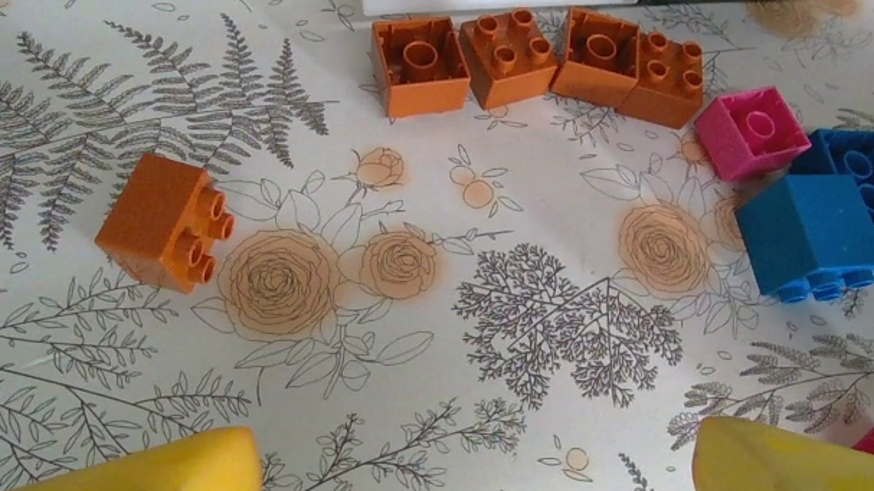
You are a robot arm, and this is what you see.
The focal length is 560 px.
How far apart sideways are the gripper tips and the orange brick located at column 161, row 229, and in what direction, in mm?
left 89

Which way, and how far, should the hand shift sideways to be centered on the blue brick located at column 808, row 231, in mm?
right 122

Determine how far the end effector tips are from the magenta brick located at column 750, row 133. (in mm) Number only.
196

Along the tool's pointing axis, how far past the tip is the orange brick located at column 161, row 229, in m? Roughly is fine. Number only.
0.08

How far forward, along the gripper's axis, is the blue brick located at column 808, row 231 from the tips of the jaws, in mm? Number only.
115

